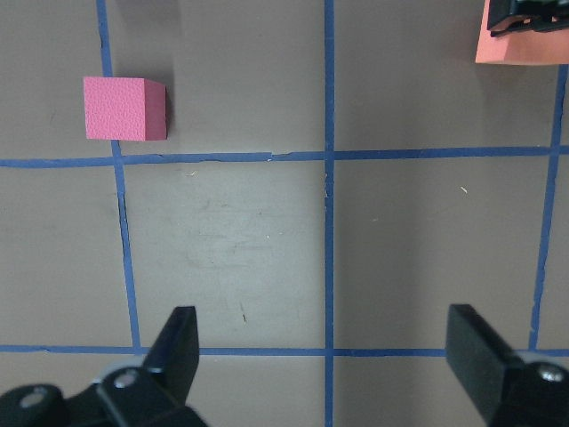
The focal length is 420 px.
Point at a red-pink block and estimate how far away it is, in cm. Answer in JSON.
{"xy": [124, 109], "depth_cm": 40.1}
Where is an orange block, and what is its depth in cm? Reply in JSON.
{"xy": [524, 41], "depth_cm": 36.5}
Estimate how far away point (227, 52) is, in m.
0.44
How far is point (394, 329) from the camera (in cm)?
49.5
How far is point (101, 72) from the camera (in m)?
0.45
